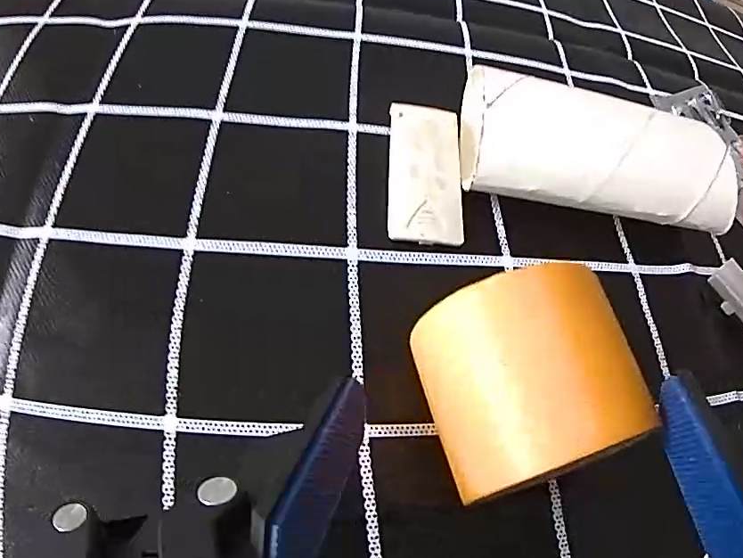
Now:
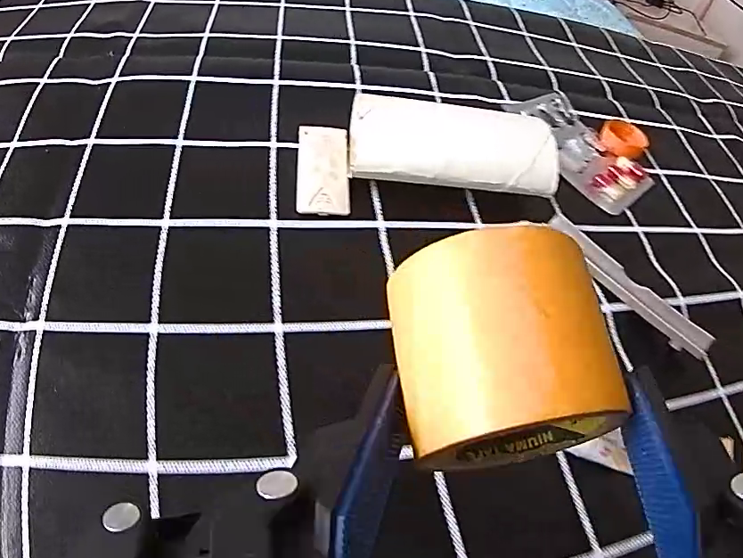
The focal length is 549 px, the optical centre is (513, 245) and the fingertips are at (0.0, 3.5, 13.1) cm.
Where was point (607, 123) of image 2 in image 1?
out of view
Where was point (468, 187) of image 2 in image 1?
[622, 215]
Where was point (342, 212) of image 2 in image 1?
[453, 241]
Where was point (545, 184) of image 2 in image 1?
[723, 217]
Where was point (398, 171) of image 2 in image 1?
[540, 188]
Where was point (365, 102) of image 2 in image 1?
[485, 79]
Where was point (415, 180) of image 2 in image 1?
[558, 201]
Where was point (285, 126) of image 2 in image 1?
[369, 100]
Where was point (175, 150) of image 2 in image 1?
[210, 126]
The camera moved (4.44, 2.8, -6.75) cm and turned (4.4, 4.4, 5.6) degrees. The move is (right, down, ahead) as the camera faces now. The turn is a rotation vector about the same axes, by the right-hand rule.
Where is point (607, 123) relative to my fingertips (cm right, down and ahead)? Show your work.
Same point in image 1: out of view, so can't triangulate
Estimated depth ≈ 34.7 cm
Right of the camera ≈ 6.1 cm
Down from the camera ≈ -7.9 cm
Offset = (right, down, depth) - fingertips = (6.1, -7.9, 34.7) - (0.0, 3.5, 13.1) = (6.1, -11.4, 21.6) cm
Between the fingers? no
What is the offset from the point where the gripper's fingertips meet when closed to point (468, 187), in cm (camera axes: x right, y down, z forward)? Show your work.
Same point in image 1: (622, 215)
Lens distortion: small
With the camera's turn undone = (622, 215) rotated by (-4.4, -4.4, -5.6) degrees = (577, 249)
Disparity in x = 577 - 468 = 109 px
Pixels from centre = 577 - 513 = 64 px
Depth = (focal length × move right - pixels from centre × move ahead) / disparity = (549 × 4.44 - 64 × (-6.75)) / 109 = (2437.56 - (-432)) / 109 = 2869.56 / 109 = 26.3 cm
Right of the camera = (x - centre x) × depth / focal length = (468 - 513) × 26.3 / 549 = -2.2 cm
Down from the camera = (y - centre y) × depth / focal length = (187 - 245) × 26.3 / 549 = -2.8 cm
Offset = (right, down, depth) - fingertips = (-2.2, -2.8, 26.3) - (0.0, 3.5, 13.1) = (-2.2, -6.3, 13.2) cm
Between the fingers? no
